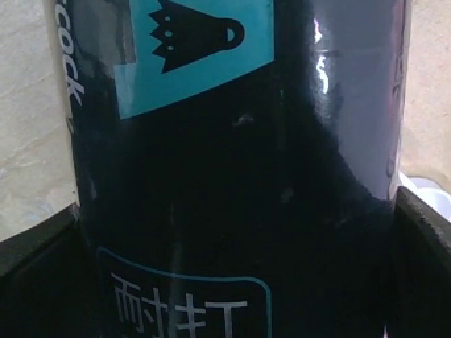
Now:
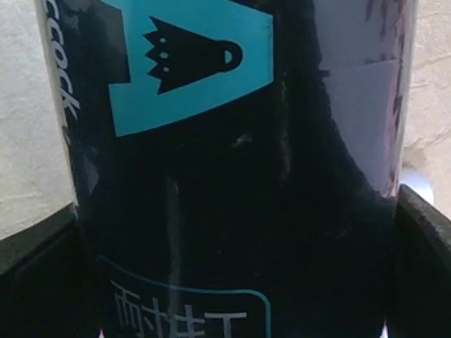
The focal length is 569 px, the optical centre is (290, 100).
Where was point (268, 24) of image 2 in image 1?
moved
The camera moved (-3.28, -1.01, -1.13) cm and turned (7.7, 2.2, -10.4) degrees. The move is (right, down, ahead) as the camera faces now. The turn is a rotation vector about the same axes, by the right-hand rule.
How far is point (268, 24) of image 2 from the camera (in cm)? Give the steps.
In image 1: it moved, so can't triangulate
Depth ≈ 7.9 cm
